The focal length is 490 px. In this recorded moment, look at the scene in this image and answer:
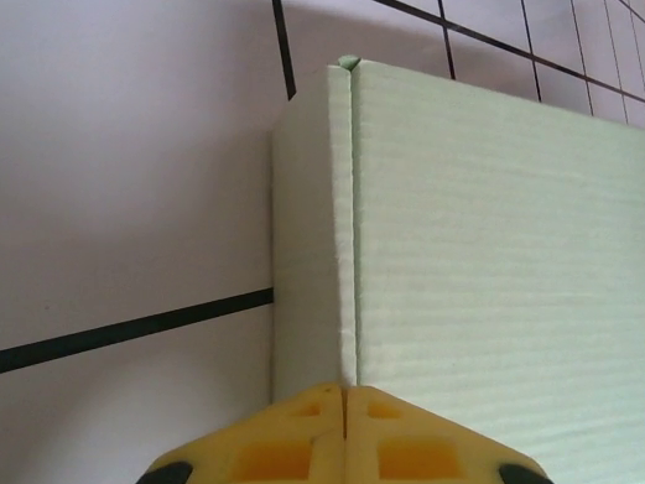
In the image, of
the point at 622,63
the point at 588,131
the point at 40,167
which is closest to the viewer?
the point at 40,167

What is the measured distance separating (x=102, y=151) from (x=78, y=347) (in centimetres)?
4.1

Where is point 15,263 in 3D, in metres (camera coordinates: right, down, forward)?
(-0.057, 0.004, 0.092)

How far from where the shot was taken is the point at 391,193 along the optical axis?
111 millimetres

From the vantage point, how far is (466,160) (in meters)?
0.125

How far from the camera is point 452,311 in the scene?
116mm

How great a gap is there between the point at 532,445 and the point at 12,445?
0.116 meters

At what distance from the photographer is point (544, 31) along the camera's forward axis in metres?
0.306

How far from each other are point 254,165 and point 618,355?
0.402ft

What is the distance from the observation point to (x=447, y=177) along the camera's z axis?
12.1 cm

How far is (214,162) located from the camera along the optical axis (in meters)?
0.125

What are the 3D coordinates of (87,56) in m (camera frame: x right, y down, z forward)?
(-0.051, -0.040, 0.106)

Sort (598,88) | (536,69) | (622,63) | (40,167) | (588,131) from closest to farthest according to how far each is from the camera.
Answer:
(40,167), (588,131), (536,69), (598,88), (622,63)

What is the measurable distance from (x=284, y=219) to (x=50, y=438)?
0.068 meters

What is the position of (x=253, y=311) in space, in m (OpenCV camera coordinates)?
(-0.018, 0.018, 0.128)

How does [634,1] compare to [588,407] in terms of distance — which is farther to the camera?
[634,1]

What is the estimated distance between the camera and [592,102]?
360 millimetres

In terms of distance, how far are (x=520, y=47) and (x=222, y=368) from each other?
25.1 cm

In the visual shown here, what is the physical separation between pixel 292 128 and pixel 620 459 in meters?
0.133

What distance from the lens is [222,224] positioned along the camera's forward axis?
0.124 m

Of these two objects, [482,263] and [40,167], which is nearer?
[40,167]

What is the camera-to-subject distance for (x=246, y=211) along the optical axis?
5.13 inches

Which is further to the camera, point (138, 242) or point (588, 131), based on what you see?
point (588, 131)
